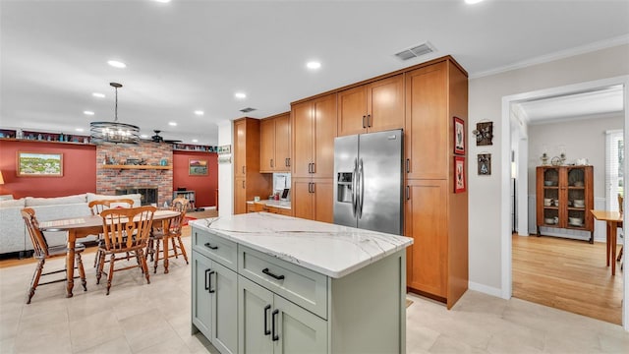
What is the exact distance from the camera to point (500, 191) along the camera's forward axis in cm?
288

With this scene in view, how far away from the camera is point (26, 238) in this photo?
4219 mm

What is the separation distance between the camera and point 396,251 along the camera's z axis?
1505 mm

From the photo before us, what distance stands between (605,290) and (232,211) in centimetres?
572

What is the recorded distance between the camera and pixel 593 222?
199 inches

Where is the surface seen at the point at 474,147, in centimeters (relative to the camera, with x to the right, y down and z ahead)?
(178, -33, 304)

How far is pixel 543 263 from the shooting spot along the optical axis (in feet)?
13.2

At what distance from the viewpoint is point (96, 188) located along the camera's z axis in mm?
8055

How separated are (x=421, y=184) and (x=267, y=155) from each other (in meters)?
3.32

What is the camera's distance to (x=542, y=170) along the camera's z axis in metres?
5.75

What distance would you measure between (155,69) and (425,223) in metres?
3.30

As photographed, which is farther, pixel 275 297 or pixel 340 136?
pixel 340 136

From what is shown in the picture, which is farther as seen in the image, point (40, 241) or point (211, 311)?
point (40, 241)

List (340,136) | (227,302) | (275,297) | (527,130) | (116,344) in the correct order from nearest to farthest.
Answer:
(275,297)
(227,302)
(116,344)
(340,136)
(527,130)

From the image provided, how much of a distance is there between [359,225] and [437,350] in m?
1.43

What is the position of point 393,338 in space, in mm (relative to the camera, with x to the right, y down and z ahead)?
(444, 908, 1537)

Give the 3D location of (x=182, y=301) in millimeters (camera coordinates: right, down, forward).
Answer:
(-1377, 1295, 2852)

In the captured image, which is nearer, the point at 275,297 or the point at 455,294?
the point at 275,297

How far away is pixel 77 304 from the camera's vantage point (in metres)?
2.78

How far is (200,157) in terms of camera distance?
10.3m

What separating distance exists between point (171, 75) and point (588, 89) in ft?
13.8

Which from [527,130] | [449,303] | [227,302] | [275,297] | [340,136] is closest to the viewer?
[275,297]

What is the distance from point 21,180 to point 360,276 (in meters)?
9.51
